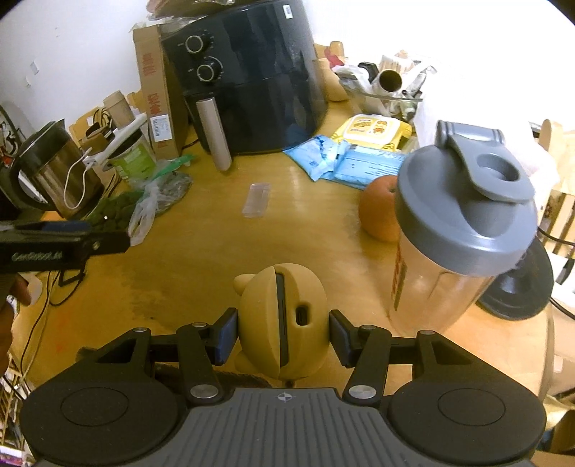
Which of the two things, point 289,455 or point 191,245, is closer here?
point 289,455

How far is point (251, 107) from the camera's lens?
40.1 cm

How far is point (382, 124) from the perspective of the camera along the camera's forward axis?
0.385m

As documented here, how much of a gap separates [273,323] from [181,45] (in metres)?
0.438

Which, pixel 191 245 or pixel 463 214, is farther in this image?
pixel 191 245

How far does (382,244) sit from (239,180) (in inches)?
10.45

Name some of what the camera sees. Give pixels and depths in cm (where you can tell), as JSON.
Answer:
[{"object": "kettle", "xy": [54, 169]}, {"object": "orange", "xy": [379, 208], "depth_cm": 28.0}, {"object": "rounded yellow case", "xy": [266, 305], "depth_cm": 12.2}, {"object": "wooden table", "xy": [180, 287], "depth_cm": 34.2}, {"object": "clear shaker bottle", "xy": [464, 230]}]

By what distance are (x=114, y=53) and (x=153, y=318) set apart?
1081mm

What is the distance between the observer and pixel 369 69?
0.420 m

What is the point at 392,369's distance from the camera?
0.218 metres

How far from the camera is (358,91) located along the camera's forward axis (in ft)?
1.247

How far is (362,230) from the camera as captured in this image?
332 mm

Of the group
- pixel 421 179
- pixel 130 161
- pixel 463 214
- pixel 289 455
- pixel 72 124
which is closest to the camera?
pixel 289 455

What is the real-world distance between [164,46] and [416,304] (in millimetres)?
528

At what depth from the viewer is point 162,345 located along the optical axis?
0.279 ft

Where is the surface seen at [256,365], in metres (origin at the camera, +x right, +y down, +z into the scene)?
(-0.014, 0.056, 0.123)

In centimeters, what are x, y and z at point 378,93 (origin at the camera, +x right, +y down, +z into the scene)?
(14.8, -24.9, 35.6)

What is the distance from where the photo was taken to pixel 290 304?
125 millimetres
